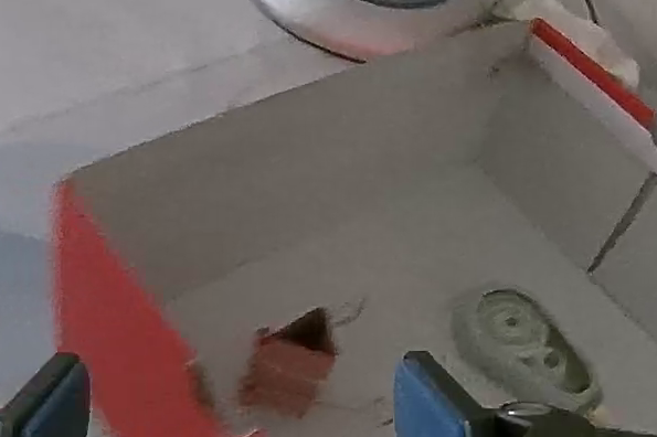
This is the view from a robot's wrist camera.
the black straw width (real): Can't see any black straw
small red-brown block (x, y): (292, 354)
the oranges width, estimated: Can't see any oranges
